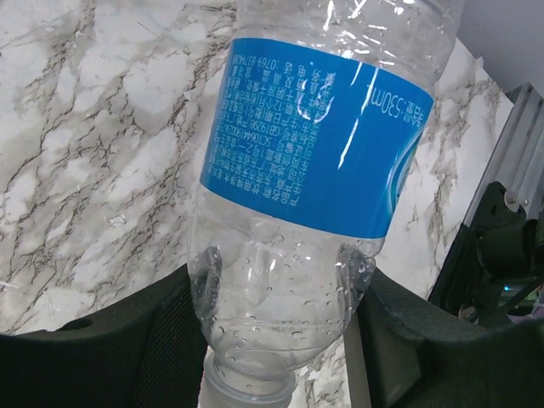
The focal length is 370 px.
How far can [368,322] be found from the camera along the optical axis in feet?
0.303

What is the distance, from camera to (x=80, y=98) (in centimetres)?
28.8

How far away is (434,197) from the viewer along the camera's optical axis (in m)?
0.416

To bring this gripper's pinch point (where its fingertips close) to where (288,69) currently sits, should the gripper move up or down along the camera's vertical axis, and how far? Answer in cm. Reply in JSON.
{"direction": "up", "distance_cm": 5.1}

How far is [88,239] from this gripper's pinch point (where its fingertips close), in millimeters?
177

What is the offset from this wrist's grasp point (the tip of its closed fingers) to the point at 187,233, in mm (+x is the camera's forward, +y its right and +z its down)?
(146, -69, 3)

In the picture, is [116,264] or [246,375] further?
[116,264]

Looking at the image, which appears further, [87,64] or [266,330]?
[87,64]

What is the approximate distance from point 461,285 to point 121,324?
0.402 m

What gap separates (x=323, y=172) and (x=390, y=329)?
37 mm

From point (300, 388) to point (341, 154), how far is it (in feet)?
0.891

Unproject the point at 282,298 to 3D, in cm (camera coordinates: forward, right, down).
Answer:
(9.2, 0.3, 2.4)

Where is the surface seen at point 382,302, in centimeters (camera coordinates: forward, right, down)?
(8.7, 2.7, 2.4)

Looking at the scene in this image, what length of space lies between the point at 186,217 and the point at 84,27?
17.1 cm

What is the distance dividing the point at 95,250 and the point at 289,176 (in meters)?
0.226

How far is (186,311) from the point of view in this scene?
104 mm

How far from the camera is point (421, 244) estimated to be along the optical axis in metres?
0.391

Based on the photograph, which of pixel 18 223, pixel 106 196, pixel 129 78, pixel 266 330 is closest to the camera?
pixel 266 330

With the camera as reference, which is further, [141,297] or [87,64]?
[87,64]

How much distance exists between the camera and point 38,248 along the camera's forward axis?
0.834ft

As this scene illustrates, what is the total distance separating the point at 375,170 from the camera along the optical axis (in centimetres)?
8.7

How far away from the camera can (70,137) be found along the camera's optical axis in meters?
0.279

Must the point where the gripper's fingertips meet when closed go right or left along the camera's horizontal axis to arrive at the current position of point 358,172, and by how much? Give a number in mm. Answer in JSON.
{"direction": "right", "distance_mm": 18}

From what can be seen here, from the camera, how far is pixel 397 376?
0.069 meters

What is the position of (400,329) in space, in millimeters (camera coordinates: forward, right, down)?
(68, 24, 24)

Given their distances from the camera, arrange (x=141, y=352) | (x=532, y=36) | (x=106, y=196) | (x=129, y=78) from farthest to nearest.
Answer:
(x=532, y=36)
(x=129, y=78)
(x=106, y=196)
(x=141, y=352)

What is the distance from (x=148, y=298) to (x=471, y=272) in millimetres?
402
